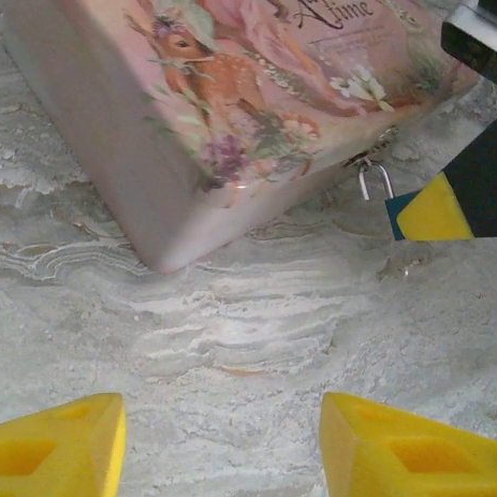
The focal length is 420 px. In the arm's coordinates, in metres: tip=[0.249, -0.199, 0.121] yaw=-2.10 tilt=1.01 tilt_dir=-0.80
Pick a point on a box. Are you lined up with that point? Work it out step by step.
Box: at (221, 97)
Going straight down, the gripper lands at: (126, 451)
Offset right in the image: about 0.006 m
Offset up in the image: about 0.124 m
Image right, in the arm's axes = (cos(yaw), sin(yaw)) = (cos(-2.10), sin(-2.10)) = (-0.505, -0.863)
Image up, in the arm's axes = (-sin(yaw), cos(yaw)) = (0.863, -0.505)
Move = offset right * image right + offset up * image up = 0.006 * (-0.505, -0.863) + 0.124 * (0.863, -0.505) = (0.104, -0.068) m
Target = tip + move = (0.249, -0.199) + (0.104, -0.068) = (0.353, -0.267) m
Distance to move = sqrt(0.104^2 + (-0.068)^2) = 0.124 m
Lined up (within 0.02 m)? 0.124 >= 0.02, so no
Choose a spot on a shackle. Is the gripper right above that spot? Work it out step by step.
Shackle: at (373, 180)
Going straight down, the gripper lands at: (126, 451)
Offset right in the image: about 0.167 m
Offset up in the image: about 0.195 m
Image right, in the arm's axes = (cos(yaw), sin(yaw)) = (cos(-2.10), sin(-2.10)) = (-0.505, -0.863)
Image up, in the arm's axes = (-sin(yaw), cos(yaw)) = (0.863, -0.505)
Move = offset right * image right + offset up * image up = 0.167 * (-0.505, -0.863) + 0.195 * (0.863, -0.505) = (0.084, -0.243) m
Target = tip + move = (0.249, -0.199) + (0.084, -0.243) = (0.333, -0.442) m
Distance to move = sqrt(0.084^2 + (-0.243)^2) = 0.257 m
Lined up (within 0.02 m)? 0.257 >= 0.02, so no
